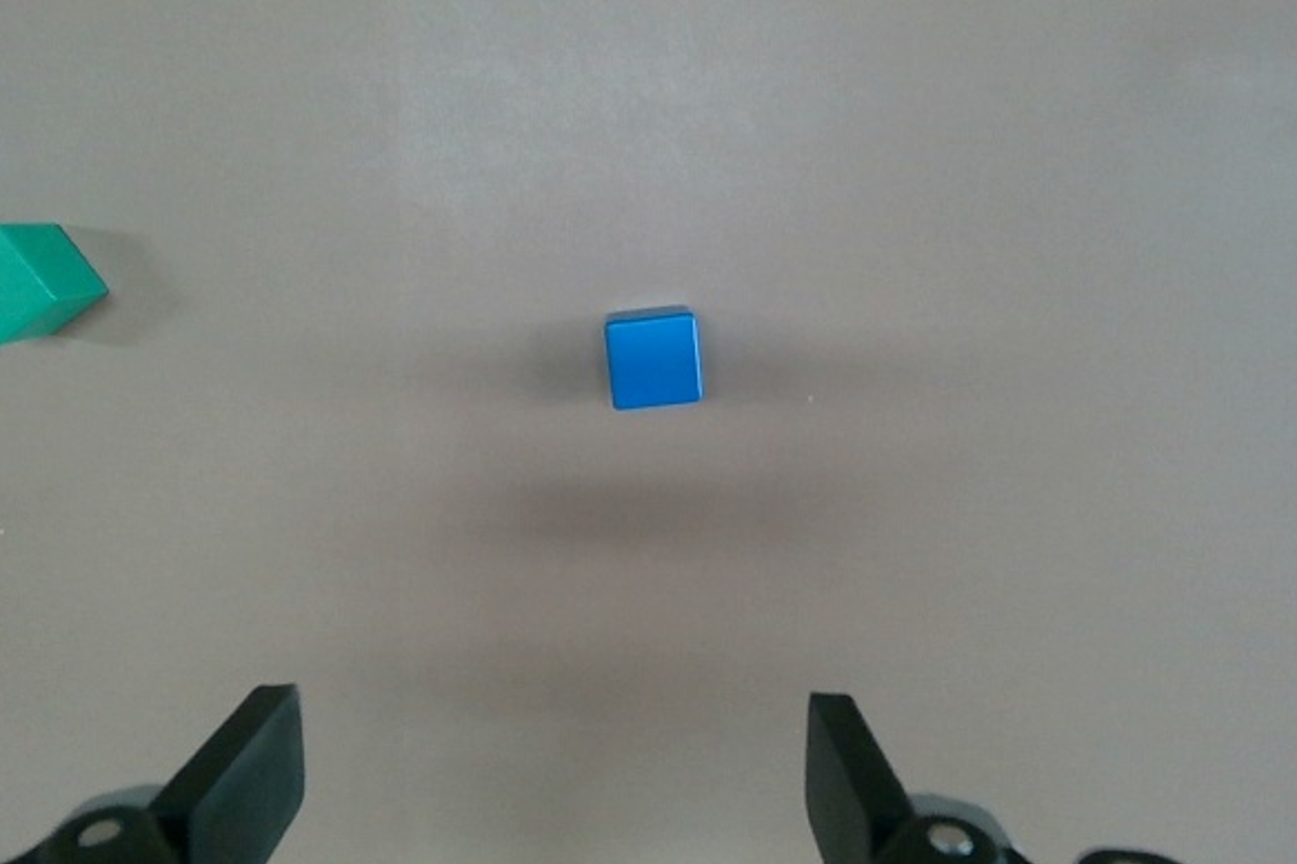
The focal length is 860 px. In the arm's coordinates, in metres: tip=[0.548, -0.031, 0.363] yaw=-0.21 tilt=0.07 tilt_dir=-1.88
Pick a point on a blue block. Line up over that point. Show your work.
Blue block: at (654, 358)
Spot straight below the gripper: (599, 383)
Offset right in the image ≈ 0.031 m
Offset up in the image ≈ 0.021 m
Image right, in the arm's axes = (cos(yaw), sin(yaw)) = (cos(-0.21), sin(-0.21)) = (0.978, -0.208)
Image up, in the arm's axes = (-sin(yaw), cos(yaw)) = (0.208, 0.978)
Move = offset right · image right + offset up · image up = 0.031 · (0.978, -0.208) + 0.021 · (0.208, 0.978) = (0.035, 0.014) m
Target = tip + move = (0.548, -0.031) + (0.035, 0.014) = (0.583, -0.017) m
Distance to move = √(0.035² + 0.014²) = 0.038 m
Lined up before moving (within 0.02 m)? 0.038 ≥ 0.02, so no
